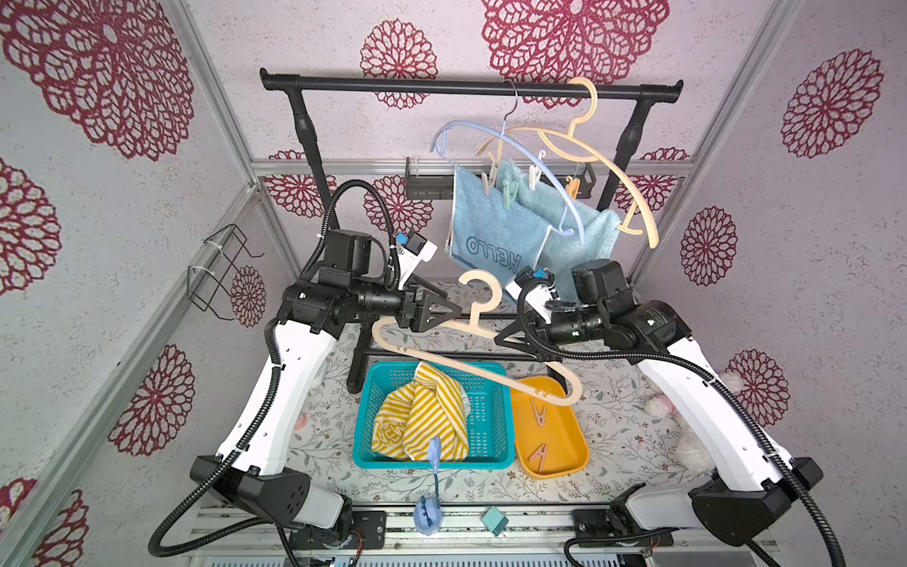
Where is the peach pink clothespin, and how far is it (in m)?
(540, 417), 0.903 m
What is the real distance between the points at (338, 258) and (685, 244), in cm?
100.2
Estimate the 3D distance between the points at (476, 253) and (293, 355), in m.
0.534
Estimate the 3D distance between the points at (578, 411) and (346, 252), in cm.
74.2
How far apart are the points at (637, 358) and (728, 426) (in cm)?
12.0
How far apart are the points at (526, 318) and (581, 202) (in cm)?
25.6
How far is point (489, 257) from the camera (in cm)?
82.9
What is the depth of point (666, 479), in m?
0.824
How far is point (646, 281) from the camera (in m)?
1.226
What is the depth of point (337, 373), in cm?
101.0
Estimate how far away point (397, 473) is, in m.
0.832
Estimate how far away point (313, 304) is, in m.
0.455
